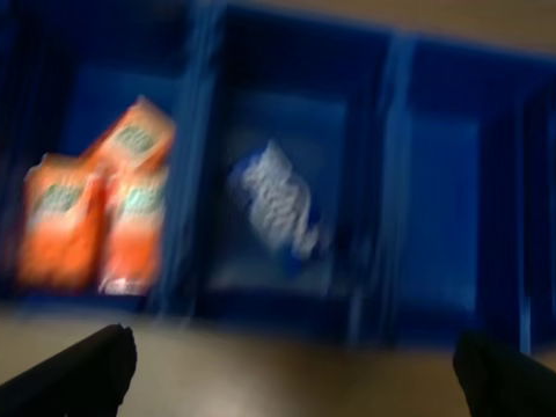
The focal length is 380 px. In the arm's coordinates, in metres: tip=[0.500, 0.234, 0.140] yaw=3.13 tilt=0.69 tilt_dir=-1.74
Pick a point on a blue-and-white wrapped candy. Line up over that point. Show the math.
Blue-and-white wrapped candy: at (278, 209)
Where the gripper would land: (272, 302)
Offset right in the picture ≈ 0.001 m
Offset up in the picture ≈ 0.056 m
Picture right, in the arm's axes = (cos(yaw), sin(yaw)) = (cos(3.13), sin(3.13)) = (-1.000, 0.012)
Picture up, in the arm's axes = (-sin(yaw), cos(yaw)) = (-0.012, -1.000)
Move = offset right × picture right + offset up × picture up = 0.001 × (-1.000, 0.012) + 0.056 × (-0.012, -1.000) = (-0.002, -0.056) m
New position = tip + move = (0.500, 0.234) + (-0.002, -0.056) = (0.498, 0.178) m
Distance to move = √((-0.002)² + (-0.056)²) = 0.056 m
Already lined up (within 0.02 m)? 0.056 ≥ 0.02, so no
